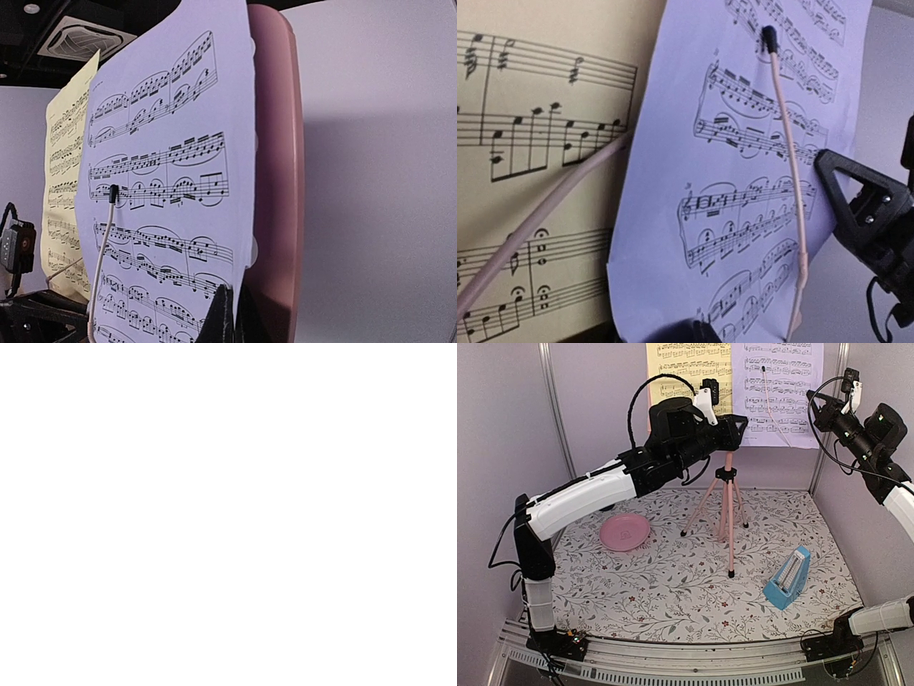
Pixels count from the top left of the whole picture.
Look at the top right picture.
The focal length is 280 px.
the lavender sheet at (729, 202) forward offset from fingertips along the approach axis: 3 centimeters
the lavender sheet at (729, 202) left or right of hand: right
